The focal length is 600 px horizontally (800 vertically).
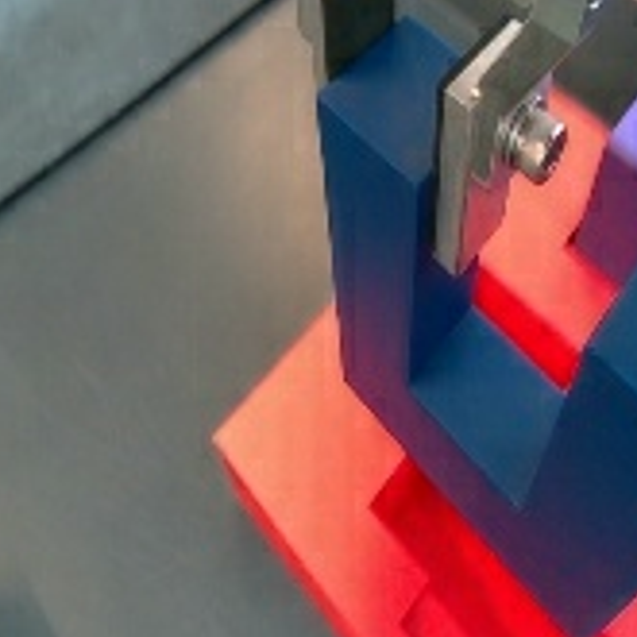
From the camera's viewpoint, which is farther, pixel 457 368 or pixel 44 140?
pixel 44 140

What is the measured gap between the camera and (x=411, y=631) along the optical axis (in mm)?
228

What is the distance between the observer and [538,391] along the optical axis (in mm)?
178

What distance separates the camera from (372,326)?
0.583 feet

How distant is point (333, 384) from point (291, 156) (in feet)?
0.55

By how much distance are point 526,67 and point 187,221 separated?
29.4 cm

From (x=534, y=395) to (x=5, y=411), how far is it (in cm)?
28.1

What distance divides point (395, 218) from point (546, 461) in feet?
0.18

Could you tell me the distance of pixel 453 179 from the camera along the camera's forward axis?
0.12 m

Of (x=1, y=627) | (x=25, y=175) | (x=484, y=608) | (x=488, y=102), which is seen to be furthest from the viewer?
(x=25, y=175)

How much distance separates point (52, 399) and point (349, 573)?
7.54 inches

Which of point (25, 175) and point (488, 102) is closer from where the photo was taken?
point (488, 102)

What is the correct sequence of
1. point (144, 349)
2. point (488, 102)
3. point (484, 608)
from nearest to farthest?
1. point (488, 102)
2. point (484, 608)
3. point (144, 349)

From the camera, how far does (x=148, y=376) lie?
33.6 cm

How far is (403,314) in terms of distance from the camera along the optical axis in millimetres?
160

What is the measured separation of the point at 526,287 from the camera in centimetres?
27.3

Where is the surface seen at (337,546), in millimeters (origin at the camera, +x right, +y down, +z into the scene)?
(8, 66, 234)

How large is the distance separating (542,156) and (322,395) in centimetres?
16.3

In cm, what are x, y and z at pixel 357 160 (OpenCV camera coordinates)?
(0.9, -2.7, 13.9)

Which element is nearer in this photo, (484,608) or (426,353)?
(426,353)

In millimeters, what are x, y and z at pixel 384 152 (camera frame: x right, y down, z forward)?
(14, -27, 130)

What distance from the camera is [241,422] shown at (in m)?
0.26

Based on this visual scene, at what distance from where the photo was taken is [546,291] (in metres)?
0.27
